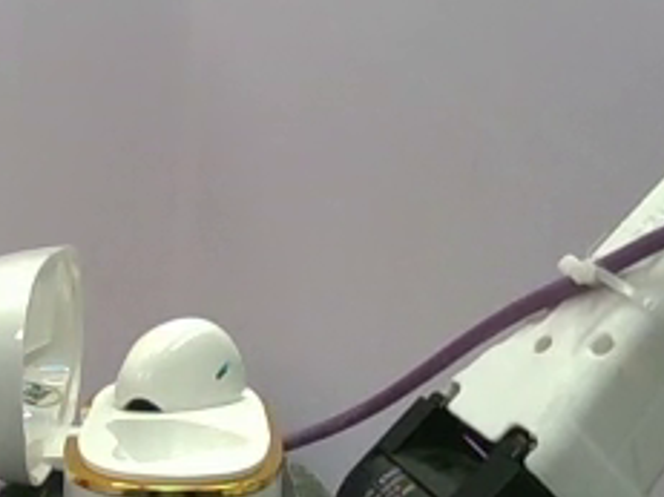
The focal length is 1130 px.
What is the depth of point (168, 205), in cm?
94.4
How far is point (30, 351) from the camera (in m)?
0.11
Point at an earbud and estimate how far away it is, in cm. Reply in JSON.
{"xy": [185, 366], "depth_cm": 13.1}
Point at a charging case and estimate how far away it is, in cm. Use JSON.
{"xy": [171, 495], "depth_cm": 10.8}
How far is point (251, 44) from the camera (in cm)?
87.4
